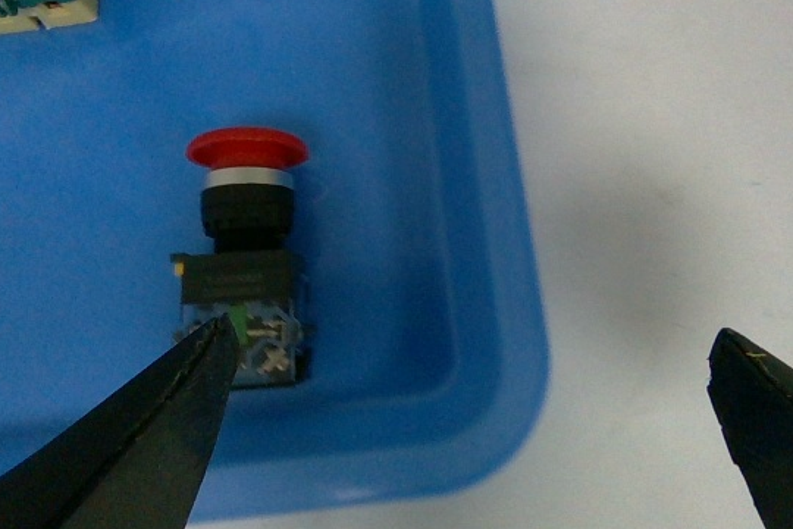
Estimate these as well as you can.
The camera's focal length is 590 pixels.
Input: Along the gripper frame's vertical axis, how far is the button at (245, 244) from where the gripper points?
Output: Down 2.8 cm
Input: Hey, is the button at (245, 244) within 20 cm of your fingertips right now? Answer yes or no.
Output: Yes
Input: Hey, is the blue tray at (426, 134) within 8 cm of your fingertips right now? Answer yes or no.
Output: No
